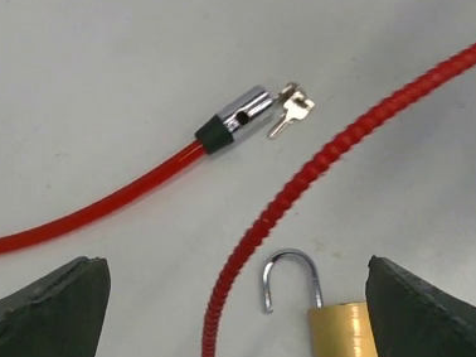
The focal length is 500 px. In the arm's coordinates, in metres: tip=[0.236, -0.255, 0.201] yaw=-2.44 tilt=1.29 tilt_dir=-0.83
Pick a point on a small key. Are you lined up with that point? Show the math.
Small key: at (299, 104)
Spot straight below the gripper: (275, 350)
Error right in the image ≈ 0.021 m
Error up in the image ≈ 0.178 m
Image right, in the arm's axes = (cos(yaw), sin(yaw)) = (cos(-2.44), sin(-2.44)) = (-0.764, -0.645)
Image up, in the arm's axes = (-sin(yaw), cos(yaw)) = (0.645, -0.764)
Move = error right × image right + error up × image up = 0.021 × (-0.764, -0.645) + 0.178 × (0.645, -0.764) = (0.099, -0.150) m
Goal = tip + move = (0.236, -0.255) + (0.099, -0.150) = (0.335, -0.405) m
Length of the move = √(0.099² + (-0.150)²) = 0.180 m
Lined up (within 0.02 m)? 0.180 ≥ 0.02, so no
